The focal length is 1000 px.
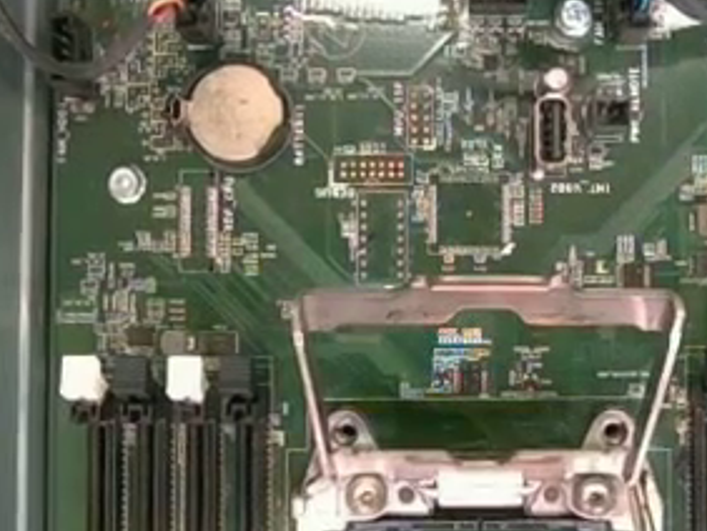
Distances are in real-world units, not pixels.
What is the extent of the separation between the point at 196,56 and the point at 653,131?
98mm

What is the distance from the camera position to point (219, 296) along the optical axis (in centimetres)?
21.3

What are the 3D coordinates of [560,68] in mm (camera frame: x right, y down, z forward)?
(42, -39, 197)

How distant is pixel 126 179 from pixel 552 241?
0.090 meters

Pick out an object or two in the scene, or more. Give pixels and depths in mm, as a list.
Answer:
- cpu cover [485, 306]: 199 mm

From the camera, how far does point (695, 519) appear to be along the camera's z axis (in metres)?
0.198

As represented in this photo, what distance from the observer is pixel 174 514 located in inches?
8.23

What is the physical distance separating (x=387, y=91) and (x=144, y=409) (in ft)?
0.268

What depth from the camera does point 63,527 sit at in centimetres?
21.1

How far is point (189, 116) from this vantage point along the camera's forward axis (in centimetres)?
21.0

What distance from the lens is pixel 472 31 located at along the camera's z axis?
211 millimetres

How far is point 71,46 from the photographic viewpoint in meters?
0.210

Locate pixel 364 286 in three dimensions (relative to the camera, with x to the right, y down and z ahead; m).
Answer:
(0.003, 0.004, 0.209)

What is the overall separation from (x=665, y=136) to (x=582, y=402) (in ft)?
0.193

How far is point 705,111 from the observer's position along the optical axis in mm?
205
